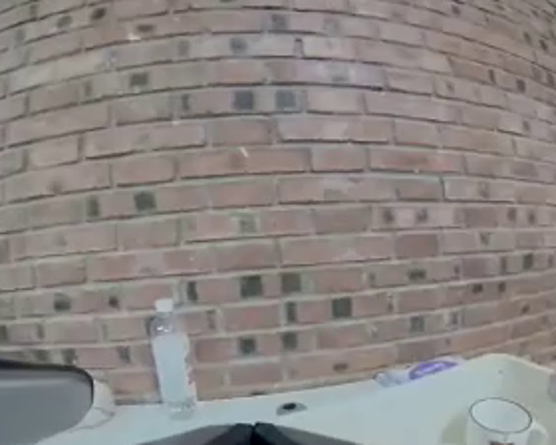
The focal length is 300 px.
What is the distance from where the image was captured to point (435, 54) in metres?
0.64

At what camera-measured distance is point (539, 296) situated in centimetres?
66.2

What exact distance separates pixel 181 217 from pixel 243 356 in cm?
29.2

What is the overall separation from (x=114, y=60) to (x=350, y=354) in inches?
29.97

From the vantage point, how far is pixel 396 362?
58.7 centimetres

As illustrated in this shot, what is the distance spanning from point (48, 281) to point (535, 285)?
3.787 feet

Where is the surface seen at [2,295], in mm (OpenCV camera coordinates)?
(-568, 126, 468)

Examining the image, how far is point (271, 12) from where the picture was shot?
1.905 feet

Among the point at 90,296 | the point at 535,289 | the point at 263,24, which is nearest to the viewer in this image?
the point at 90,296

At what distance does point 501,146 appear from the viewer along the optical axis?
0.66 m

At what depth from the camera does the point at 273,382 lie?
0.55 metres

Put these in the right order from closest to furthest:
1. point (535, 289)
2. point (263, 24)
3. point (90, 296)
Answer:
point (90, 296)
point (263, 24)
point (535, 289)

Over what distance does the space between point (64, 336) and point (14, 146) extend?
15.88 inches

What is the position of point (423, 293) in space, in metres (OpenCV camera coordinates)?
(0.318, 0.144, 0.604)

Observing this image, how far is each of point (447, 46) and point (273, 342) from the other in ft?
2.58

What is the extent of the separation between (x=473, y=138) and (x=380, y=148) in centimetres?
25.5

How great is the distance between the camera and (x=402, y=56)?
0.62 metres

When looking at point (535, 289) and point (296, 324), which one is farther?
point (535, 289)

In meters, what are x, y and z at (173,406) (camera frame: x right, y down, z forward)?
(-0.185, 0.321, 0.447)

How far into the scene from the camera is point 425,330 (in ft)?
1.97

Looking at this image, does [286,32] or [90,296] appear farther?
[286,32]

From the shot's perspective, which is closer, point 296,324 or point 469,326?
point 296,324

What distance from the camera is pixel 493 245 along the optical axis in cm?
63.9
